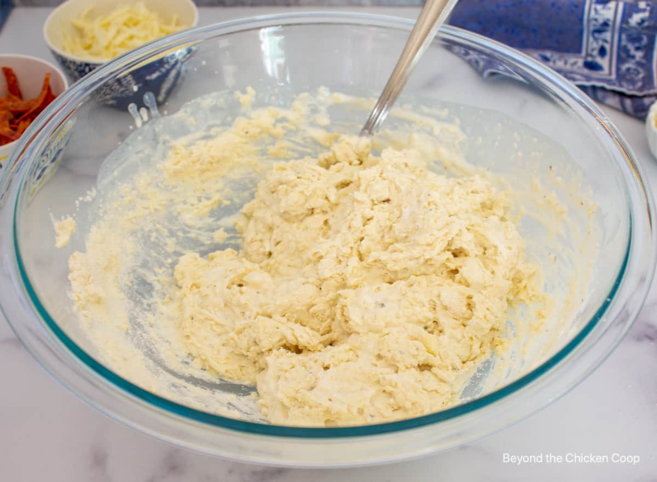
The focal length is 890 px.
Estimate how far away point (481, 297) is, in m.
0.358
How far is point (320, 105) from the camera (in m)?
0.431
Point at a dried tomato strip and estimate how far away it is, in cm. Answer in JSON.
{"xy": [40, 100], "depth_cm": 44.0}
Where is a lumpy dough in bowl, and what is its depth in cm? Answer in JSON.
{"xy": [301, 268], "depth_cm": 38.9}
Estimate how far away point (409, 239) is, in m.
0.373
